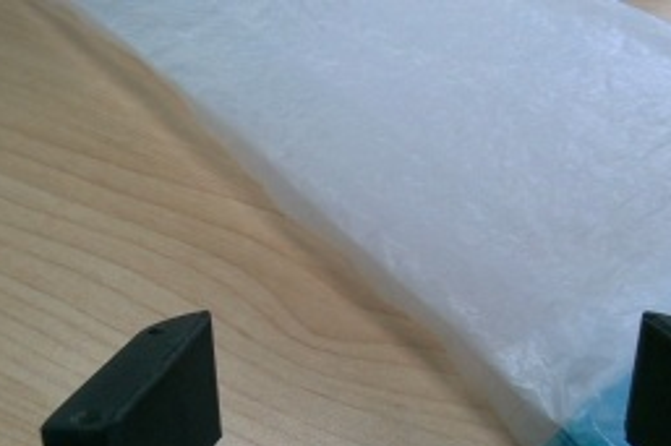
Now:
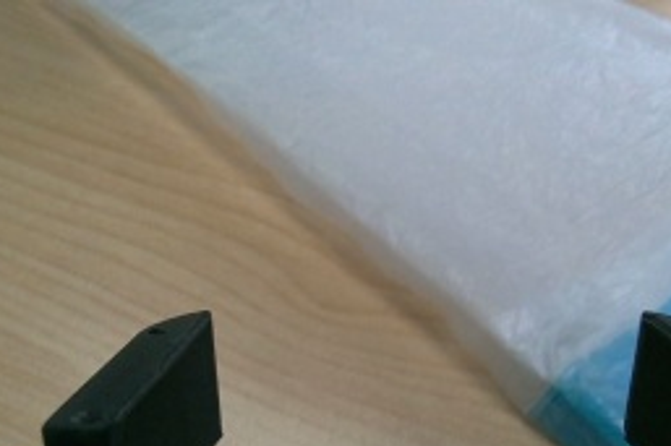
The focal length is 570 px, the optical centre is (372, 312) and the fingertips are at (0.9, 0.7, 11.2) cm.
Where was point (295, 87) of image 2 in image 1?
[287, 93]
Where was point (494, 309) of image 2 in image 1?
[499, 342]
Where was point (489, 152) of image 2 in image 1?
[491, 165]
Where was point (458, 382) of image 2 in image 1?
[459, 419]
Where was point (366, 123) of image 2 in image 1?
[362, 133]
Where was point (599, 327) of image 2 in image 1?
[610, 361]
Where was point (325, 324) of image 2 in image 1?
[316, 353]
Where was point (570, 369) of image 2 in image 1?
[581, 410]
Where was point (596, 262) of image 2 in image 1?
[605, 286]
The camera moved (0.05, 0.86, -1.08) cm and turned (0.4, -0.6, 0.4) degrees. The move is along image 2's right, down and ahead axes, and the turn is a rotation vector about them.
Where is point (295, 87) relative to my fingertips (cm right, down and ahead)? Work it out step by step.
Same point in image 1: (287, 93)
Lens distortion: small
With the camera's turn undone = (287, 93) rotated by (-0.4, 0.6, -0.4) degrees = (292, 98)
Disparity in y = 98 - 87 = 11 px
Pixels from centre = 98 - 312 = -214 px
Depth = (focal length × move down - pixels from centre × move ahead) / disparity = (570 × 0.86 - (-214) × (-1.08)) / 11 = (490.2 - 231.12) / 11 = 259.08 / 11 = 23.6 cm
Right of the camera = (x - centre x) × depth / focal length = (295 - 372) × 23.6 / 570 = -3.2 cm
Down from the camera = (y - centre y) × depth / focal length = (87 - 312) × 23.6 / 570 = -9.3 cm
Offset = (right, down, depth) - fingertips = (-3.2, -9.3, 23.6) - (0.9, 0.7, 11.2) = (-4.1, -10.0, 12.4) cm
Is that point where the fingertips would close? no
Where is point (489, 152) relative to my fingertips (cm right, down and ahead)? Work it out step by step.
Same point in image 1: (491, 165)
Lens distortion: small
With the camera's turn undone = (491, 165) rotated by (-0.4, 0.6, -0.4) degrees = (496, 168)
Disparity in y = 168 - 152 = 16 px
Pixels from centre = 168 - 312 = -144 px
Depth = (focal length × move down - pixels from centre × move ahead) / disparity = (570 × 0.86 - (-144) × (-1.08)) / 16 = (490.2 - 155.52) / 16 = 334.68 / 16 = 20.9 cm
Right of the camera = (x - centre x) × depth / focal length = (489 - 372) × 20.9 / 570 = 4.3 cm
Down from the camera = (y - centre y) × depth / focal length = (152 - 312) × 20.9 / 570 = -5.9 cm
Offset = (right, down, depth) - fingertips = (4.3, -5.9, 20.9) - (0.9, 0.7, 11.2) = (3.4, -6.6, 9.7) cm
Is that point where the fingertips would close? no
